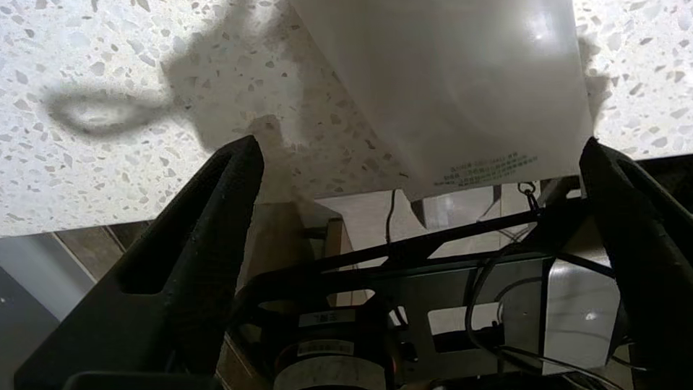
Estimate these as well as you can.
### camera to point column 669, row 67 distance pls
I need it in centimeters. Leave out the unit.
12.9

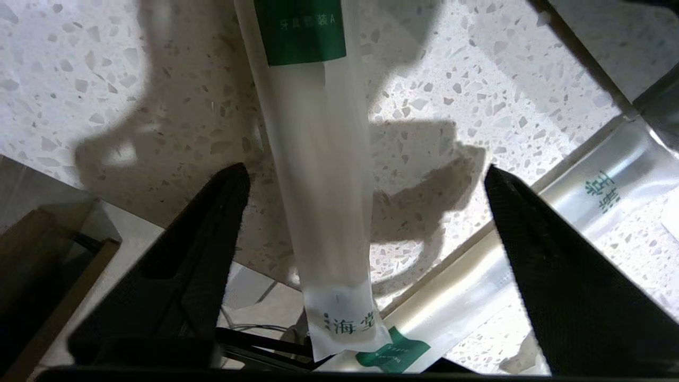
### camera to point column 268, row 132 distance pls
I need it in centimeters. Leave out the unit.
11.2

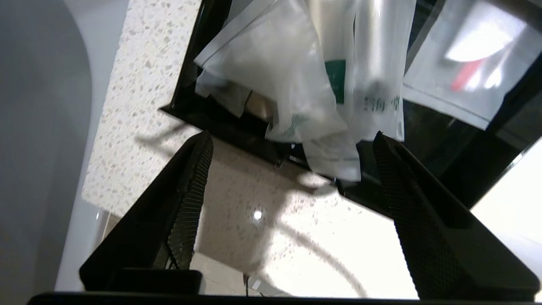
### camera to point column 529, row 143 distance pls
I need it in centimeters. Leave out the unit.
15.9

